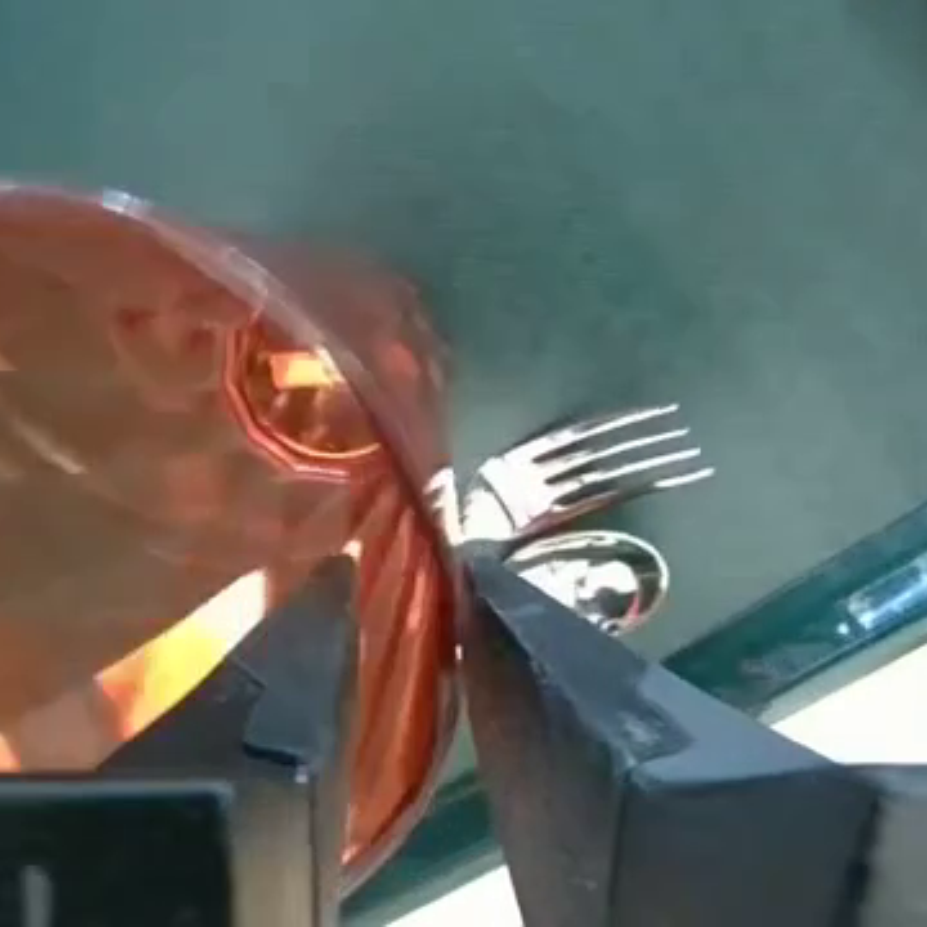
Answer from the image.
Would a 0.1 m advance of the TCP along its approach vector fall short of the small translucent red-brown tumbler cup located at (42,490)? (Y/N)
N.
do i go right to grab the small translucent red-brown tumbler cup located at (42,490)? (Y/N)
N.
